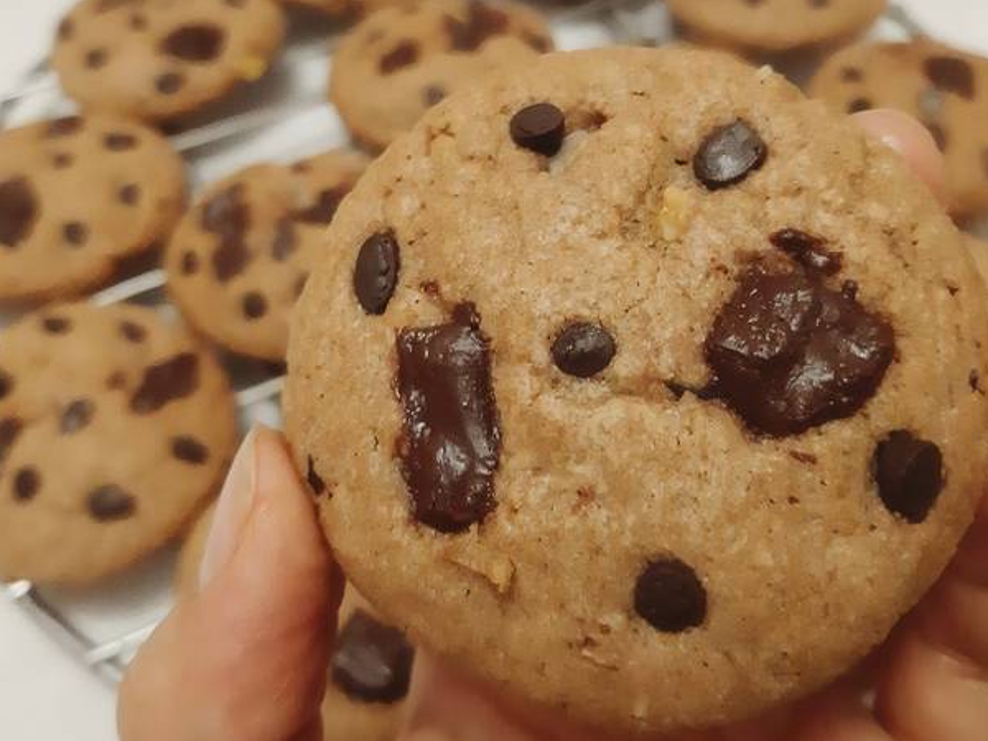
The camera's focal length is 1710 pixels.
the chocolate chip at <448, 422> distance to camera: 156mm
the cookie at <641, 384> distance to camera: 155mm
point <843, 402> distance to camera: 153mm
